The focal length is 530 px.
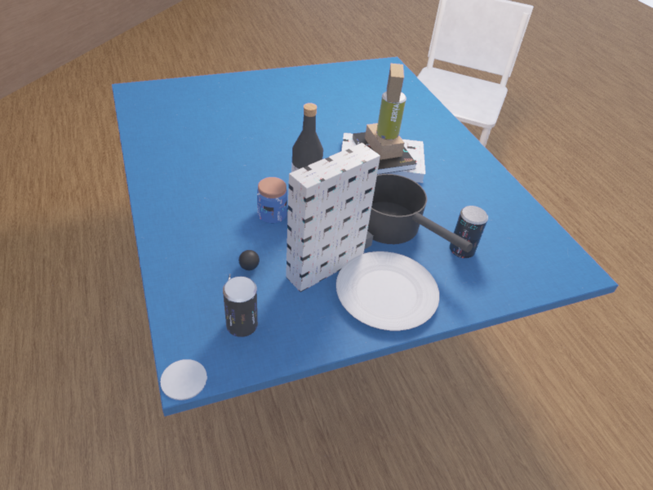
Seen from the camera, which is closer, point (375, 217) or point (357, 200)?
point (357, 200)

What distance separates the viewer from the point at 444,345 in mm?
2057

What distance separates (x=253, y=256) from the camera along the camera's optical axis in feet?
3.973

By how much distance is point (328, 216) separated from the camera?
1097 mm

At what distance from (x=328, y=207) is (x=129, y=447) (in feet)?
3.726

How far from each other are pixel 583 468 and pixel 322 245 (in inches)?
50.26

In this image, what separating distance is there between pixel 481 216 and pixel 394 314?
1.045 ft

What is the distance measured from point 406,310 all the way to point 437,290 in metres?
0.094

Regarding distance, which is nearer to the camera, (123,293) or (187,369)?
(187,369)

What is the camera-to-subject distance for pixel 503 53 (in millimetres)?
2557

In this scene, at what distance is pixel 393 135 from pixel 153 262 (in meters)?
0.731

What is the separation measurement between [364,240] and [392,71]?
46.5 cm

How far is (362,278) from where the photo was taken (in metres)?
1.242

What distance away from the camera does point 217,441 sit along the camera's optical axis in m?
1.721

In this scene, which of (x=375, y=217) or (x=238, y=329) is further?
(x=375, y=217)

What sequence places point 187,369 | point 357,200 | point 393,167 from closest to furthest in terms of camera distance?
point 187,369
point 357,200
point 393,167

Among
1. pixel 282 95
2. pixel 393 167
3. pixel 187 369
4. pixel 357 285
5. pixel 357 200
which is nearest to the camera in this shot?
pixel 187 369

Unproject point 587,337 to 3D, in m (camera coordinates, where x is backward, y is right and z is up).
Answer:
(-2.137, 1.051, -0.373)

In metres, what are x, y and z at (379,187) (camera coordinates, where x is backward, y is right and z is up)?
(-1.411, 0.140, 0.153)

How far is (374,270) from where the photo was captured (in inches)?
49.64

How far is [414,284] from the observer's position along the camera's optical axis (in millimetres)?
1237

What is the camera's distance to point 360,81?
1948mm

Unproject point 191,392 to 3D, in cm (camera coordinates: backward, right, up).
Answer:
(-100.1, -25.5, -27.8)
